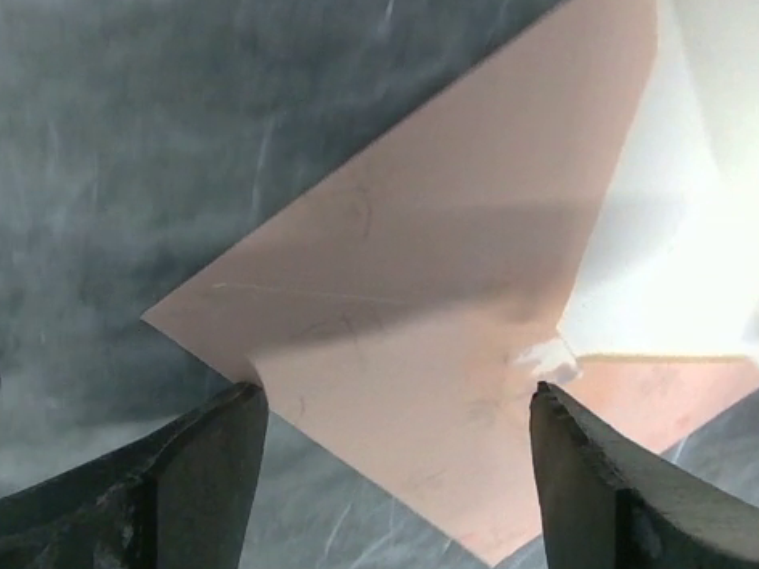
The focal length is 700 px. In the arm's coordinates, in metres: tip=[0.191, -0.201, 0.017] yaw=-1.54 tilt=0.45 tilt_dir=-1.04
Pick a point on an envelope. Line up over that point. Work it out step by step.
Envelope: at (629, 222)
Spot straight below the gripper: (374, 358)
Error right in the picture ≈ 0.062 m
Error up in the picture ≈ 0.023 m
Picture right, in the arm's axes = (cos(yaw), sin(yaw)) = (cos(-1.54), sin(-1.54)) = (0.031, -1.000)
Picture up, in the arm's axes = (-sin(yaw), cos(yaw)) = (1.000, 0.031)
Move = error right * picture right + error up * picture up = 0.062 * (0.031, -1.000) + 0.023 * (1.000, 0.031) = (0.025, -0.061) m
New position = tip + move = (0.191, -0.201) + (0.025, -0.061) = (0.216, -0.262) m
Length of the move = sqrt(0.025^2 + (-0.061)^2) = 0.066 m
Lined up already (within 0.02 m)? 0.066 >= 0.02, so no
